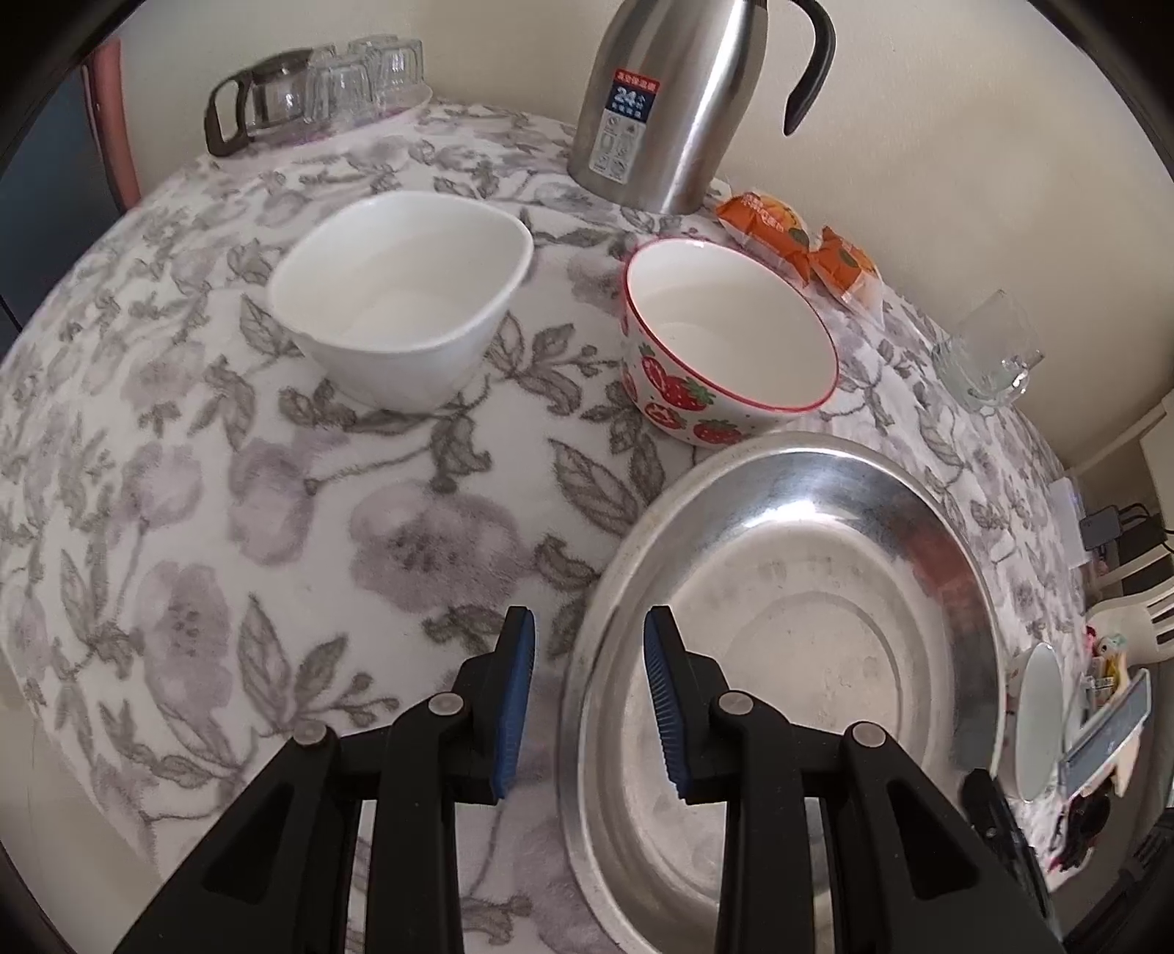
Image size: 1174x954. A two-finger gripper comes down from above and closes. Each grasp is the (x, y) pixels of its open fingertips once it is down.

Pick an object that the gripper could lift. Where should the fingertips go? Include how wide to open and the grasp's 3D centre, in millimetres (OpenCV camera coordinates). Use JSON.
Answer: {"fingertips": [[454, 308], [560, 354]], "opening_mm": 55, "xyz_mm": [-35, -78, 187]}

